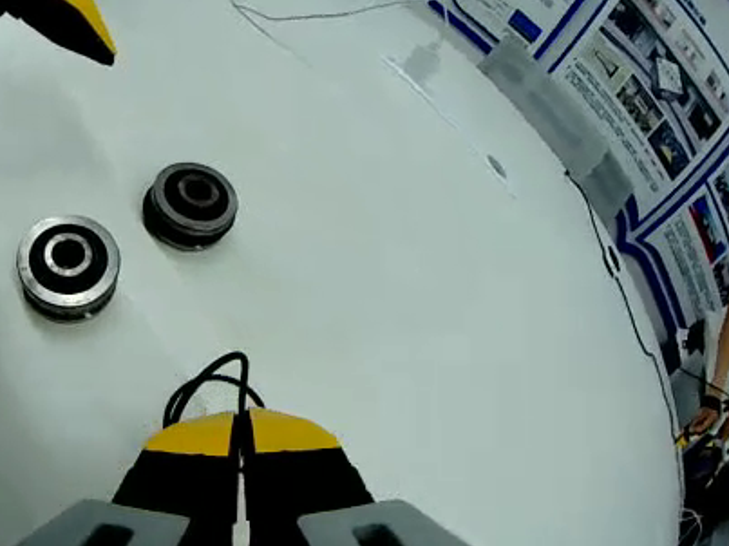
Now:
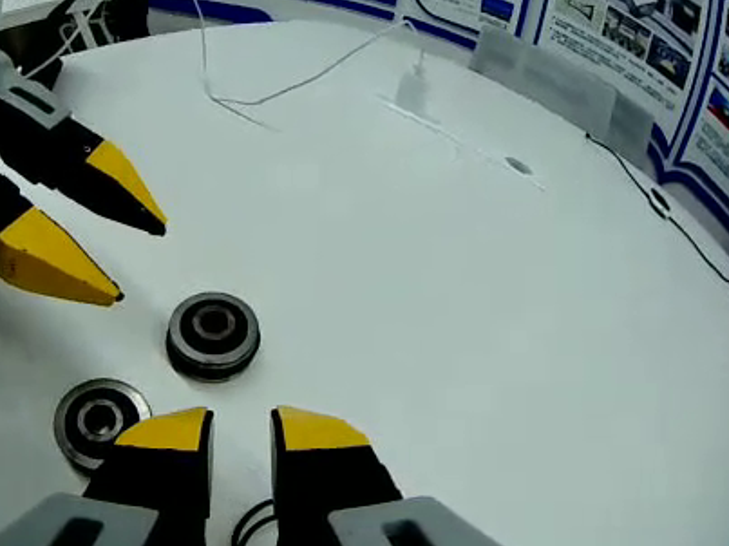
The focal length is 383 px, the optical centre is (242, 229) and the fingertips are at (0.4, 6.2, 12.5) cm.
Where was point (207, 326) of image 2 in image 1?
[190, 191]
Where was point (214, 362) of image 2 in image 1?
[189, 226]
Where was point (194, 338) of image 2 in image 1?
[175, 199]
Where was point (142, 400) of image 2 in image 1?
[113, 246]
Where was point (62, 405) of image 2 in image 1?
[32, 234]
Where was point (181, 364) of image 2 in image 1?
[155, 220]
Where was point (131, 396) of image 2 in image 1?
[102, 238]
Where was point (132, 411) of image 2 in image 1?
[103, 253]
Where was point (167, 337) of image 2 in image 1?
[147, 193]
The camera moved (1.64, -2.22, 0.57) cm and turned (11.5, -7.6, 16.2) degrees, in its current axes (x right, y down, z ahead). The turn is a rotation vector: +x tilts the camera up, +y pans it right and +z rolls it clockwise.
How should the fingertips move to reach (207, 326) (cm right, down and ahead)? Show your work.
Match in image 1: (190, 191)
Lens distortion: small
Without the rotation = (190, 191) rotated by (-11.5, 7.6, -16.2) degrees = (243, 276)
Shift in y = 276 - 326 = -50 px
Pixels from centre = 276 - 229 = 47 px
Depth = (focal length · move down - pixels from centre · move ahead) / shift = (383 · (-2.22) - 47 · 0.57) / (-50) = (-850.26 - 26.79) / (-50) = -877.05 / (-50) = 17.5 cm
Right of the camera = (x - centre x) · depth / focal length = (207 - 242) · 17.5 / 383 = -1.6 cm
Down from the camera = (y - centre y) · depth / focal length = (326 - 229) · 17.5 / 383 = 4.4 cm
Offset = (right, down, depth) - fingertips = (-1.6, 4.4, 17.5) - (0.4, 6.2, 12.5) = (-2.0, -1.8, 5.0) cm
Is that point where the fingertips would close? no
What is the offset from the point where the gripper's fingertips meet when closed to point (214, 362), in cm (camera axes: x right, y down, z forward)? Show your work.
Match in image 1: (189, 226)
Lens distortion: too large to triangulate
Estimated depth ≈ 15.6 cm
Right of the camera ≈ -1.2 cm
Down from the camera ≈ 5.6 cm
Offset = (right, down, depth) - fingertips = (-1.2, 5.6, 15.6) - (0.4, 6.2, 12.5) = (-1.6, -0.6, 3.1) cm
Is that point where the fingertips would close? no
